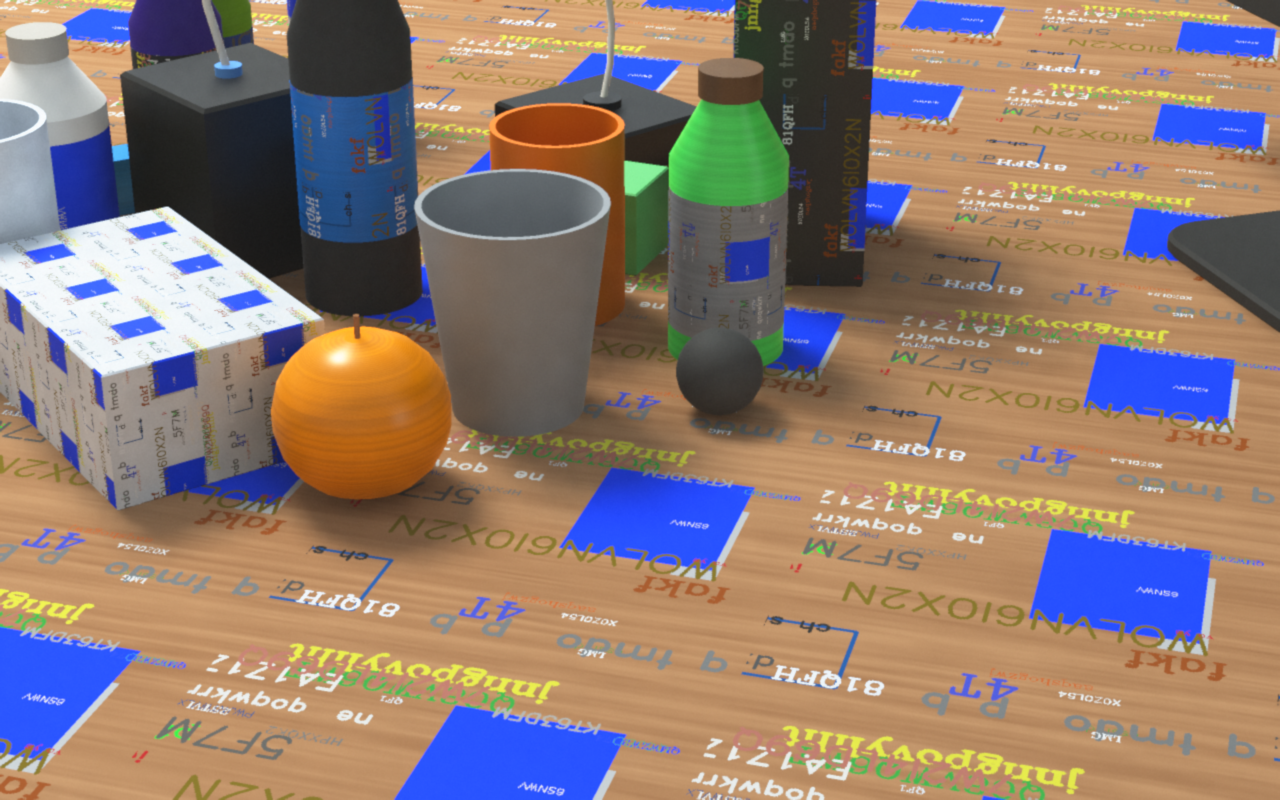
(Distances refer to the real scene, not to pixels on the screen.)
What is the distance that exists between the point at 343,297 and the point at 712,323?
7.65 inches

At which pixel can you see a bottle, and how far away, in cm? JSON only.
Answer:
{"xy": [728, 214], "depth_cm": 100.9}

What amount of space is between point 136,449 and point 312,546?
88mm

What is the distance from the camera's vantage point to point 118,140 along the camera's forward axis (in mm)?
1339

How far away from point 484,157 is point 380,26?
269mm

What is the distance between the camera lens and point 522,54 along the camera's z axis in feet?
4.906

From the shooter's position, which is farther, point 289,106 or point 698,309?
point 289,106

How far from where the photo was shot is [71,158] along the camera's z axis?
1.114 meters

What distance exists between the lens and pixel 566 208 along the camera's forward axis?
39.39 inches

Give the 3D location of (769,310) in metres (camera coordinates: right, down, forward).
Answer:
(0.061, -0.042, 1.040)

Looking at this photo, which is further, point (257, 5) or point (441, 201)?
point (257, 5)

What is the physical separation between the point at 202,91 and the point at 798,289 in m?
0.320

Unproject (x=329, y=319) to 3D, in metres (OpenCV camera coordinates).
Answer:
(-0.156, -0.040, 1.099)

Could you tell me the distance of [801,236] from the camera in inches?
44.27

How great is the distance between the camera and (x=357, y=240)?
108.4cm

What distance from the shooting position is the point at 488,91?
1.424 meters

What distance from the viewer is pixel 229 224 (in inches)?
43.92

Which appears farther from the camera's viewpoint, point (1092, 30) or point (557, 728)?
point (1092, 30)

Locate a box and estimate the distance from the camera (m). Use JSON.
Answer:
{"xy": [146, 352], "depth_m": 0.914}
